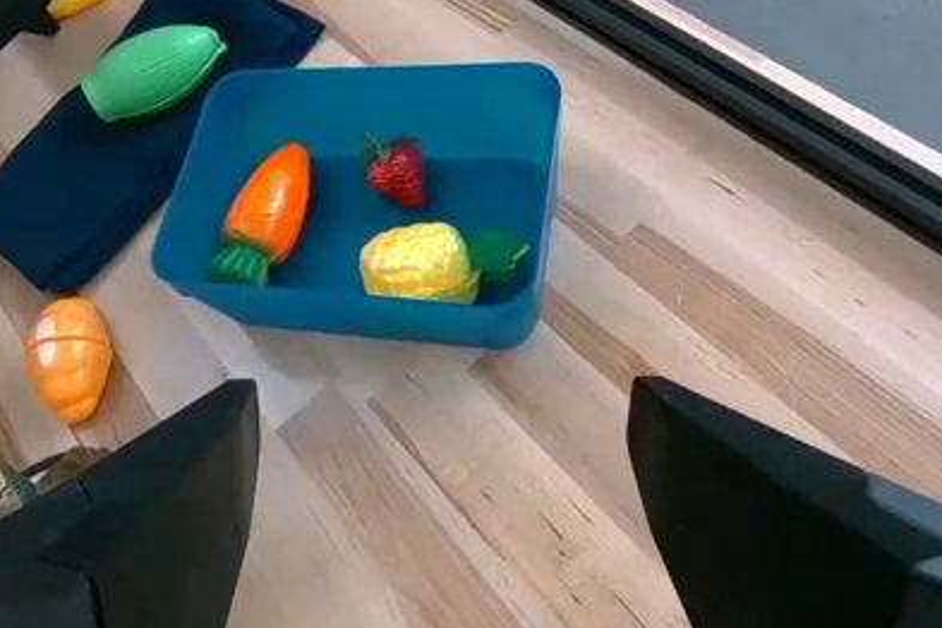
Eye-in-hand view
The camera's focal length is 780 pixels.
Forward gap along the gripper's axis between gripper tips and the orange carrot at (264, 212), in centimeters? 29.8 cm
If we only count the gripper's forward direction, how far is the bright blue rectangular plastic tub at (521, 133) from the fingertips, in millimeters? 305 mm
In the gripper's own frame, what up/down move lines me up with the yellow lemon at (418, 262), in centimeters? Down: 6.2 cm
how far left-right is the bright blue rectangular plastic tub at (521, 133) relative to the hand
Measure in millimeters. Right: 62 mm
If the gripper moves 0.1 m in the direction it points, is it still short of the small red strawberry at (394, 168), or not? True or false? True
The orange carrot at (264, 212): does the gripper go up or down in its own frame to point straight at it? Down
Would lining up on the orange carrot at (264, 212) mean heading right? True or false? False
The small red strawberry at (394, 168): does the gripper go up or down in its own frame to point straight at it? Down
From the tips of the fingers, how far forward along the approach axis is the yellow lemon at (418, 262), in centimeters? 23.7 cm
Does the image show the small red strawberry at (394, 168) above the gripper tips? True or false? True
